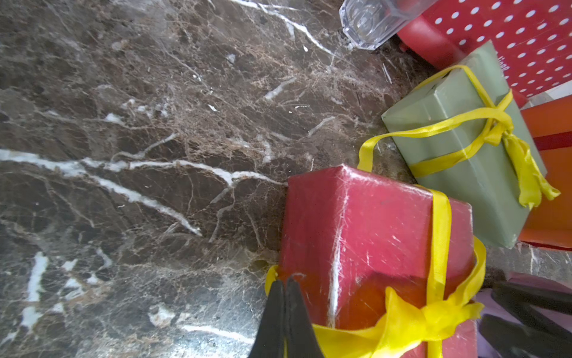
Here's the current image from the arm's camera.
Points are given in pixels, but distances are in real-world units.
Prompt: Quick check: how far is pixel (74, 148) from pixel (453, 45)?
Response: 39.5 cm.

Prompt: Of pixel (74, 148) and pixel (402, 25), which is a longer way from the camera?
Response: Pixel (402, 25).

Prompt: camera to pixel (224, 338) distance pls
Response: 15.1 cm.

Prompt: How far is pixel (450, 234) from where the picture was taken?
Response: 14.6 cm.

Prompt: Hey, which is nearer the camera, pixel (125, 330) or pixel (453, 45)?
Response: Pixel (125, 330).

